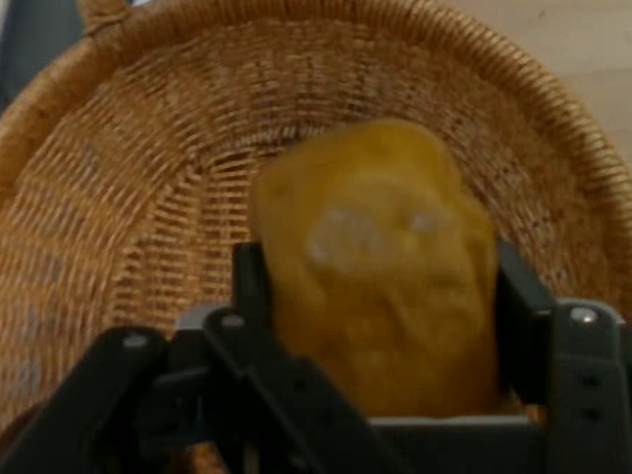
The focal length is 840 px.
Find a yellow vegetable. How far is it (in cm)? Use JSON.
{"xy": [367, 225], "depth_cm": 15.9}
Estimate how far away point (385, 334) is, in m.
0.153
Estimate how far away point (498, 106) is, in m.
0.297
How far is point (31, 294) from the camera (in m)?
0.358
